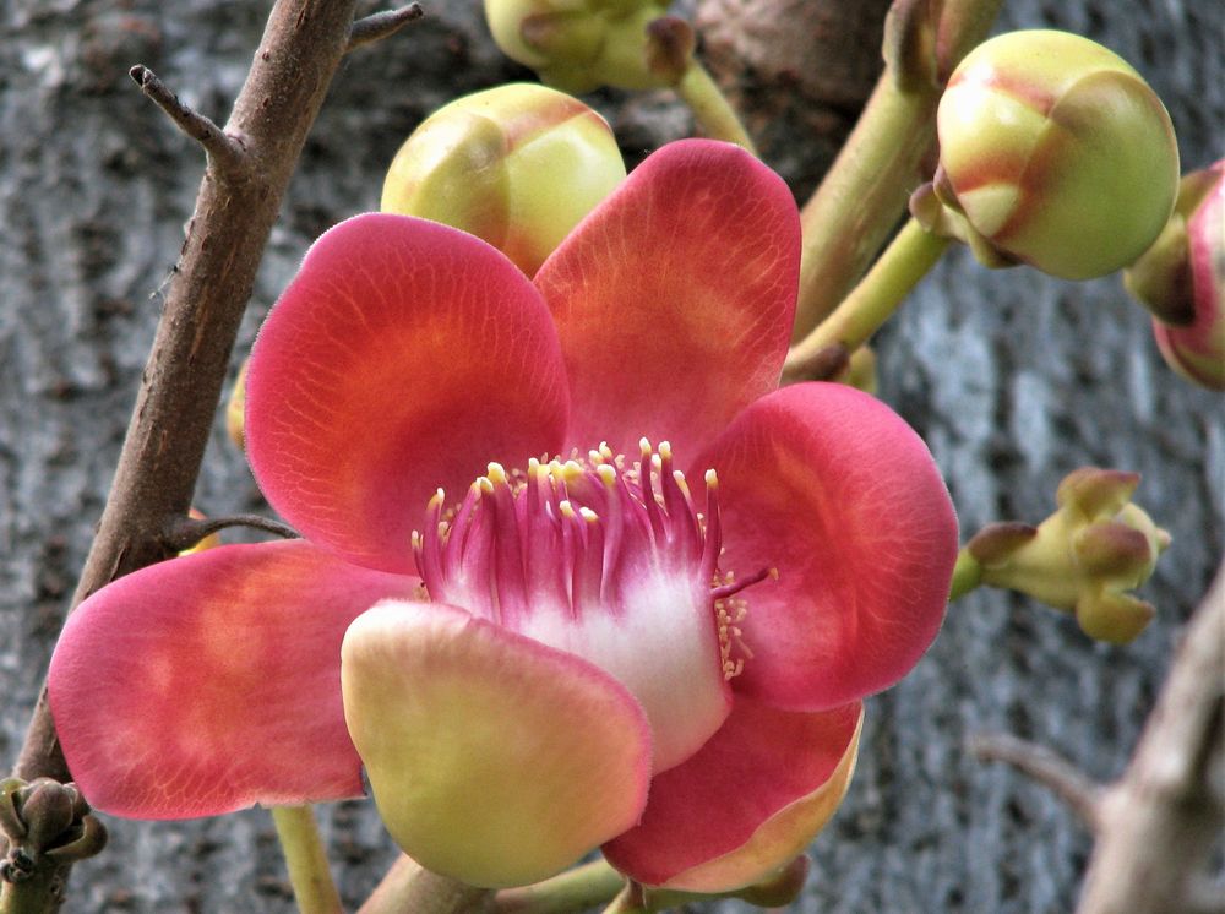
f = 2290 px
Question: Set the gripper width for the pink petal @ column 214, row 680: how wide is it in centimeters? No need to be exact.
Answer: ~3 centimetres

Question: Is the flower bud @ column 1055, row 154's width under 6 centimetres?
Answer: Yes

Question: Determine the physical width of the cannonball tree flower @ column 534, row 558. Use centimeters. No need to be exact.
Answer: ~9 centimetres

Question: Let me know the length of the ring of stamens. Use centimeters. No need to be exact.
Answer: ~4 centimetres

